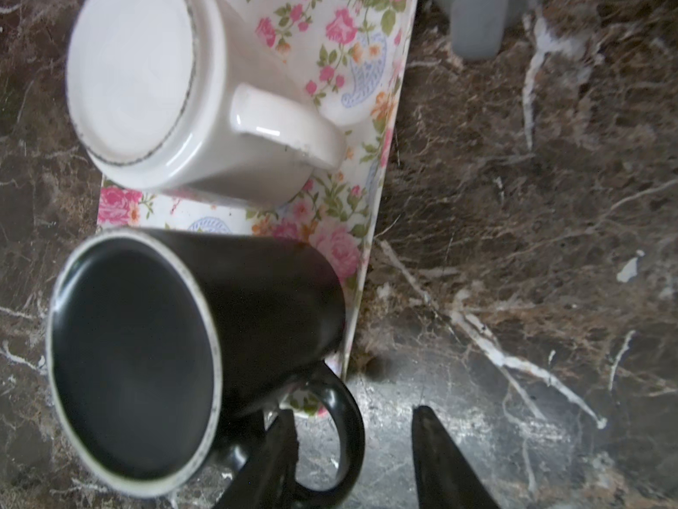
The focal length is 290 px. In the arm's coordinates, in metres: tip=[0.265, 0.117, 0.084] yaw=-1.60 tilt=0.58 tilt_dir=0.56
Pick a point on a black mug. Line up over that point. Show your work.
Black mug: pixel (196, 325)
Going straight down, the gripper lands at: (397, 354)
Gap right in the picture ≈ -0.039 m
Gap up in the picture ≈ 0.033 m
Picture right, in the arm's axes = (cos(yaw), sin(yaw)) = (cos(-1.60), sin(-1.60)) = (-0.029, -1.000)
Picture up, in the arm's axes = (-sin(yaw), cos(yaw)) = (1.000, -0.029)
Move = gap right · picture right + gap up · picture up = -0.039 · (-0.029, -1.000) + 0.033 · (1.000, -0.029) = (0.034, 0.038) m
Target = tip + move = (0.265, 0.117) + (0.034, 0.038) = (0.299, 0.155) m
Length of the move = √(0.034² + 0.038²) = 0.051 m
Lined up to begin with (within 0.02 m)? 0.051 ≥ 0.02, so no
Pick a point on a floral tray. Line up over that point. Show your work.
Floral tray: pixel (340, 42)
Going straight down, the gripper lands at: (397, 354)
Gap right in the picture ≈ -0.033 m
Gap up in the picture ≈ 0.169 m
Picture right, in the arm's axes = (cos(yaw), sin(yaw)) = (cos(-1.60), sin(-1.60)) = (-0.029, -1.000)
Picture up, in the arm's axes = (-sin(yaw), cos(yaw)) = (1.000, -0.029)
Move = gap right · picture right + gap up · picture up = -0.033 · (-0.029, -1.000) + 0.169 · (1.000, -0.029) = (0.170, 0.028) m
Target = tip + move = (0.265, 0.117) + (0.170, 0.028) = (0.435, 0.145) m
Length of the move = √(0.170² + 0.028²) = 0.172 m
Lined up to begin with (within 0.02 m)? 0.172 ≥ 0.02, so no
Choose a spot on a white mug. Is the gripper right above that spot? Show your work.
White mug: pixel (193, 117)
Going straight down, the gripper lands at: (397, 354)
Gap right in the picture ≈ -0.058 m
Gap up in the picture ≈ 0.097 m
Picture right, in the arm's axes = (cos(yaw), sin(yaw)) = (cos(-1.60), sin(-1.60)) = (-0.029, -1.000)
Picture up, in the arm's axes = (-sin(yaw), cos(yaw)) = (1.000, -0.029)
Move = gap right · picture right + gap up · picture up = -0.058 · (-0.029, -1.000) + 0.097 · (1.000, -0.029) = (0.099, 0.055) m
Target = tip + move = (0.265, 0.117) + (0.099, 0.055) = (0.364, 0.172) m
Length of the move = √(0.099² + 0.055²) = 0.113 m
Lined up (within 0.02 m)? 0.113 ≥ 0.02, so no
